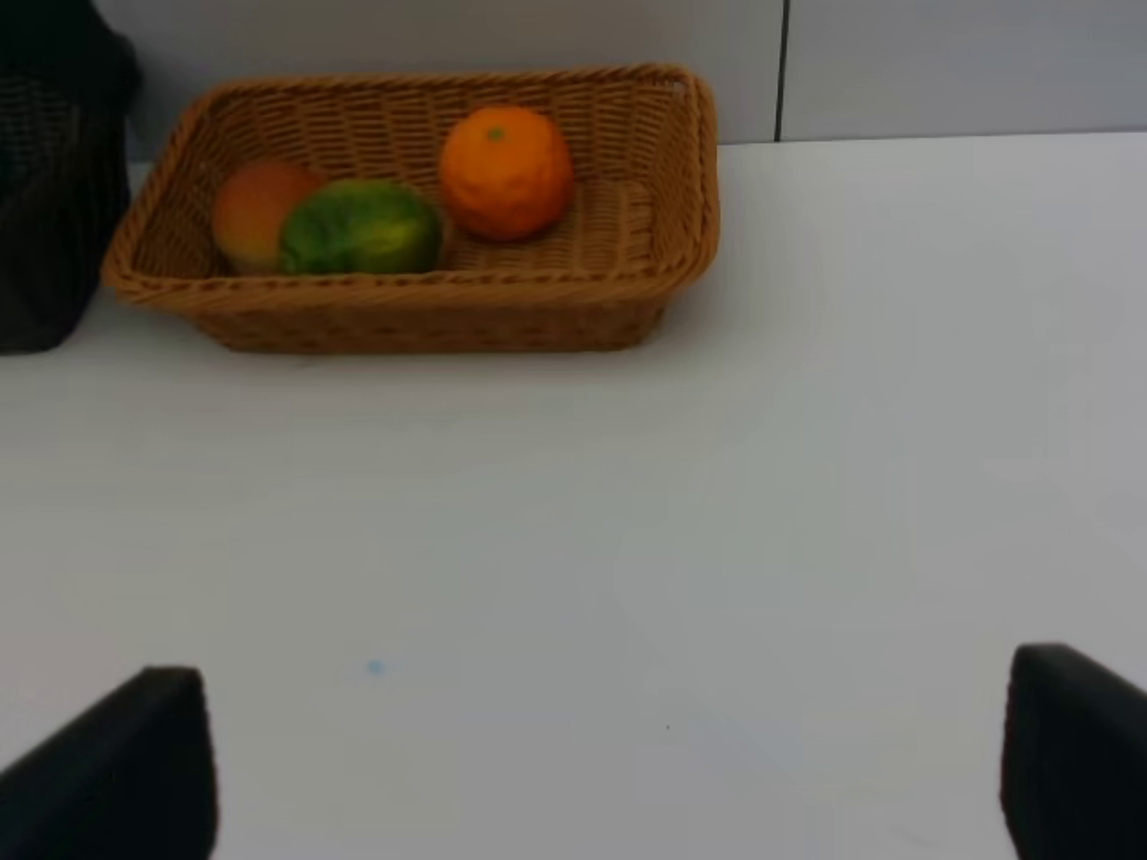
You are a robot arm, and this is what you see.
Question: length the tan basket please
Measure in cm. No need to be exact.
Answer: 29cm or so.

Question: what is distance of the tan basket to the camera
Measure in cm. No need to be exact.
Answer: Estimated at 50cm.

